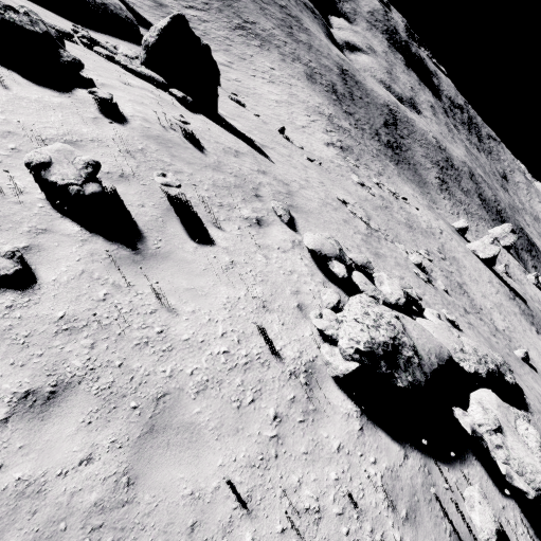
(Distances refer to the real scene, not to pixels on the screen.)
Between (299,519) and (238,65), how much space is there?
40.4 m

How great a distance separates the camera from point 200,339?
471 centimetres

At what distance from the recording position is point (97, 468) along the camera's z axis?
3.46 meters

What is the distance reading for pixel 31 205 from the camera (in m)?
5.04

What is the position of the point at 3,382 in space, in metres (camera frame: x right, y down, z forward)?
(-2.67, 1.12, 3.51)

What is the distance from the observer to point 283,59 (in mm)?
48305

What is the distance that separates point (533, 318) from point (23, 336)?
3969cm

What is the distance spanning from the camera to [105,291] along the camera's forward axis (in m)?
4.64

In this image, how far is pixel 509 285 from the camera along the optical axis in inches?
1461

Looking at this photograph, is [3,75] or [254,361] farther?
[3,75]

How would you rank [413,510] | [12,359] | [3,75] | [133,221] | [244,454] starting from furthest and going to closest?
[3,75]
[133,221]
[413,510]
[244,454]
[12,359]

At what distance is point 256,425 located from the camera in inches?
172

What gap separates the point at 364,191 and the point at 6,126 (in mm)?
22478

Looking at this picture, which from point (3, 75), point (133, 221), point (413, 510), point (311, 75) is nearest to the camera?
point (413, 510)

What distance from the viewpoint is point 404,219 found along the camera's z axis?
26047mm

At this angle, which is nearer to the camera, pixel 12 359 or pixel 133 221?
pixel 12 359

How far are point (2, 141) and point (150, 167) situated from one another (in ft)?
7.92

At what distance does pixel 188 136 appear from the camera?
9413 millimetres

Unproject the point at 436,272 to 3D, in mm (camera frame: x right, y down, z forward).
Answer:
(9134, 87, 18336)

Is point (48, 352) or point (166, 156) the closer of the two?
point (48, 352)

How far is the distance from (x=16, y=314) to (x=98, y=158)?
3.69m

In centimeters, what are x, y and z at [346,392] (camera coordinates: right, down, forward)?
(117, 185, 521)

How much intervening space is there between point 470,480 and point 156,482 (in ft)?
16.3
